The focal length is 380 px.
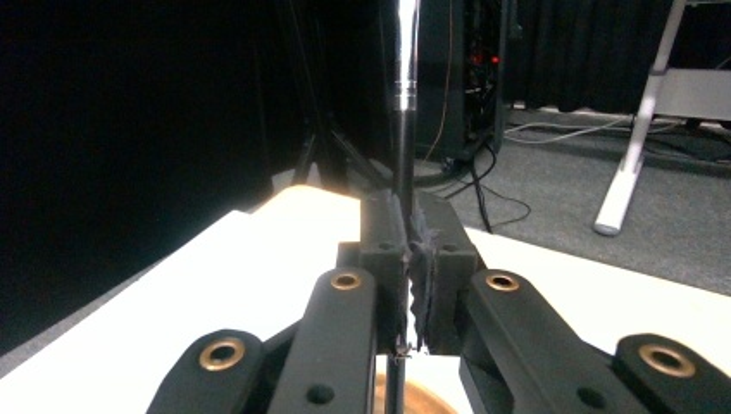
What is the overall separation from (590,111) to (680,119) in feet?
1.16

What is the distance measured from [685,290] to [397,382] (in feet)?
1.03

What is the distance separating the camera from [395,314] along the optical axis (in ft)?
0.27

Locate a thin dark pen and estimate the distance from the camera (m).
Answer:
(402, 85), 0.083 m

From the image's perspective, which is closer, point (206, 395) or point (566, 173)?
point (206, 395)

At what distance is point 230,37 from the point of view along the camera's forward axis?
1098 millimetres

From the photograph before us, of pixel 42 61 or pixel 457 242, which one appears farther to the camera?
pixel 42 61

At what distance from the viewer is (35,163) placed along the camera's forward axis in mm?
767

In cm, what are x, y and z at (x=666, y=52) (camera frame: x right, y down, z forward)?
(90.7, -46.3, 111.9)

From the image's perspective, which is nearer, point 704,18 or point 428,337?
point 428,337

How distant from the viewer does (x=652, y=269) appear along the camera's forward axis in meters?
1.06

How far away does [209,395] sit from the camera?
1.87 inches

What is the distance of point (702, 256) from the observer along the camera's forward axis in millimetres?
1073

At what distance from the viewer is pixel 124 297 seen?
347 mm

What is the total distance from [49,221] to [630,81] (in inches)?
85.31

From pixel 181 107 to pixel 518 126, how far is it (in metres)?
1.51

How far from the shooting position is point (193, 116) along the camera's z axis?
1.05 m

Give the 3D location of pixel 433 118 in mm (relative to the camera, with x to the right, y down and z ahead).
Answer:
(260, -335, 1420)
